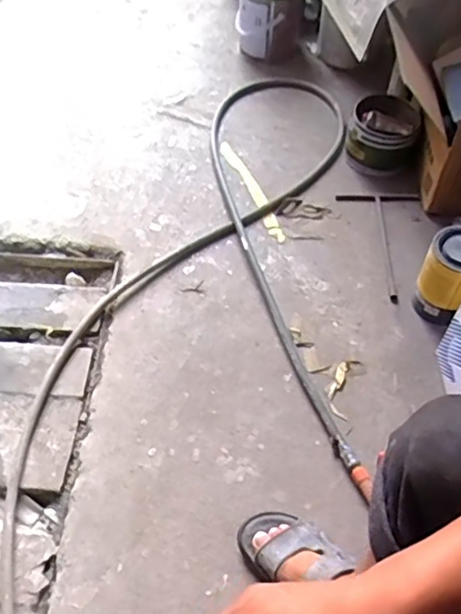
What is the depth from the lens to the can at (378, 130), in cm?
128.2
